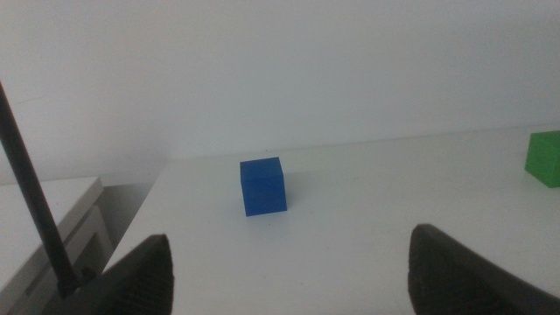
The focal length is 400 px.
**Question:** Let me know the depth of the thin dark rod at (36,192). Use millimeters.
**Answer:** 429 millimeters from the camera.

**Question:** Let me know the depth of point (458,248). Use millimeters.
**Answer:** 98 millimeters from the camera.

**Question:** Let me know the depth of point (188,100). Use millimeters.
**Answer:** 627 millimeters from the camera.

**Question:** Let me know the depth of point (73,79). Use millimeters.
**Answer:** 609 millimeters from the camera.

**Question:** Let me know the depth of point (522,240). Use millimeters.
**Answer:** 393 millimeters from the camera.

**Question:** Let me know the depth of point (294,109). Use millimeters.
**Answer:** 636 millimeters from the camera.

